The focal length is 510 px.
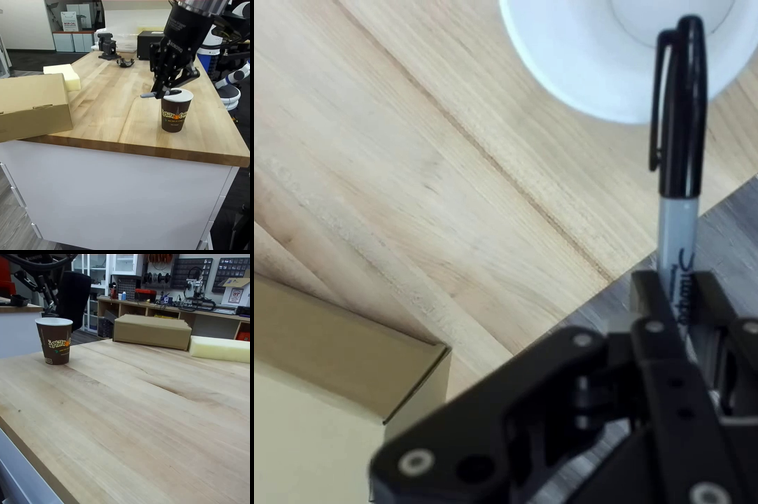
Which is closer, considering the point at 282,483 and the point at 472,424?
the point at 472,424

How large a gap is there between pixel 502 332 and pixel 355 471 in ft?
0.47

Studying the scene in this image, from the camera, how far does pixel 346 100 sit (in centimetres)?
35.2

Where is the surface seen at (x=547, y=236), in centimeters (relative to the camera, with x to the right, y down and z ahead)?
(2.7, -1.0, 33.7)

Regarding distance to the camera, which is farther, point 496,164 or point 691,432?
point 496,164

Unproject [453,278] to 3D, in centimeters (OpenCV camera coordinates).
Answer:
(-3.7, 1.9, 38.7)

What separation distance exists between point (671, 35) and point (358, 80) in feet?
0.83

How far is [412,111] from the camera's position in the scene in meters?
0.34

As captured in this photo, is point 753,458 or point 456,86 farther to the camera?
point 456,86

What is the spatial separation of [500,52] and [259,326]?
270 mm

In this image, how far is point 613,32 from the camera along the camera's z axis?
24.1 centimetres

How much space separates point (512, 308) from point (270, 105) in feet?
0.71

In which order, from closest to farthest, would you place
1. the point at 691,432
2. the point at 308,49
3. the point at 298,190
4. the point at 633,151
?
the point at 691,432, the point at 633,151, the point at 308,49, the point at 298,190

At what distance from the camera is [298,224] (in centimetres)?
42.5

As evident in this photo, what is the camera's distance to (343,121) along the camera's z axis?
1.185 ft

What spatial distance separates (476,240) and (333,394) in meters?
0.14

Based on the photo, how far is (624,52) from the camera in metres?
0.23

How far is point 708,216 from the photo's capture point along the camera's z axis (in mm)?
1162

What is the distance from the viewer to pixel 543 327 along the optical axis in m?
0.38

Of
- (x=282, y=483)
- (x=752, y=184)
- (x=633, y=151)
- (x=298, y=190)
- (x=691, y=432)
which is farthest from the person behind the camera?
(x=752, y=184)

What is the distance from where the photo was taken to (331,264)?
432 mm

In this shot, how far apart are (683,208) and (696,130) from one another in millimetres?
23

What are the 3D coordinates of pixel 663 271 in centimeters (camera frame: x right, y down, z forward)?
(4.9, 0.6, 15.6)
